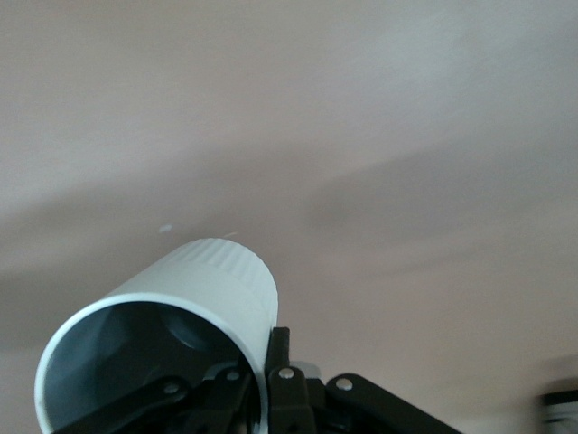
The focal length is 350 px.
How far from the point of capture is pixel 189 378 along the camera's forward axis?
18.6 centimetres

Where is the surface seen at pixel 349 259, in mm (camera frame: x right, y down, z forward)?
(58, 41, 347)

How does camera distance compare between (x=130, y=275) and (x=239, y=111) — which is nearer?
(x=239, y=111)

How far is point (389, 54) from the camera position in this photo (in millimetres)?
290

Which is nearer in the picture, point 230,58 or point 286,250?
point 230,58

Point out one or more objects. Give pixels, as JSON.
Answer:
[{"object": "cup", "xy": [194, 316]}]

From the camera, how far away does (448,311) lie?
13.95 inches

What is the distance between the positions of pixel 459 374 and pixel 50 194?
1.553 feet

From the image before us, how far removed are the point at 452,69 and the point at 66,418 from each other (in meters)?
0.337

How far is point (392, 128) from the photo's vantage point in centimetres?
30.7

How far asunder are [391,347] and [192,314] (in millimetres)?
254

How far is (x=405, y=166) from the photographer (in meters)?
0.316

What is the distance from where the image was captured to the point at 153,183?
0.344 meters

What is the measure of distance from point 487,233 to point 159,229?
0.321 metres

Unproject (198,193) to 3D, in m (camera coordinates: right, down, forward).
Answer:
(-0.091, -0.024, 0.342)

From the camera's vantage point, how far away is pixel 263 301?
0.512ft

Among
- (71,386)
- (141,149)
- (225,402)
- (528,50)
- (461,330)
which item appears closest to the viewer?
(225,402)

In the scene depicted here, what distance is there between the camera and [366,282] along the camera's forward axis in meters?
0.353
